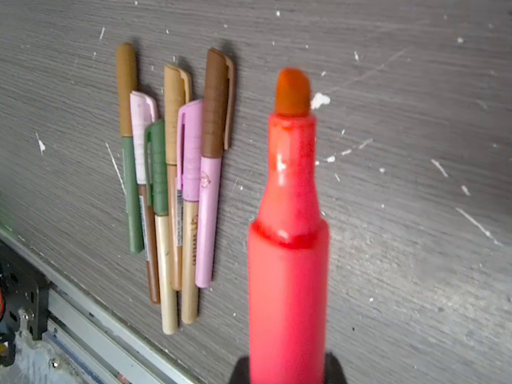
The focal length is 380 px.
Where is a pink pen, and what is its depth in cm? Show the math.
Location: (216, 112)
Opposite edges: (203, 287), (222, 53)
Size in the image = sqrt((222 - 203)^2 + (287 - 53)^2) = 235 px
True size ≈ 13.4 cm
Distance from the camera = focal length * true size / size in the image = 380 * 13.4 / 235 = 21.7 cm
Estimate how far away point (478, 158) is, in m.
0.156
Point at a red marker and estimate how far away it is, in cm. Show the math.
Location: (288, 232)
Opposite edges: (248, 280), (327, 280)
Size in the image = 327 - 248 = 79 px
True size ≈ 1.4 cm
Distance from the camera = focal length * true size / size in the image = 380 * 1.4 / 79 = 6.7 cm
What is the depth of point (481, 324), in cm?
16.2
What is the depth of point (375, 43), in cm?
17.3
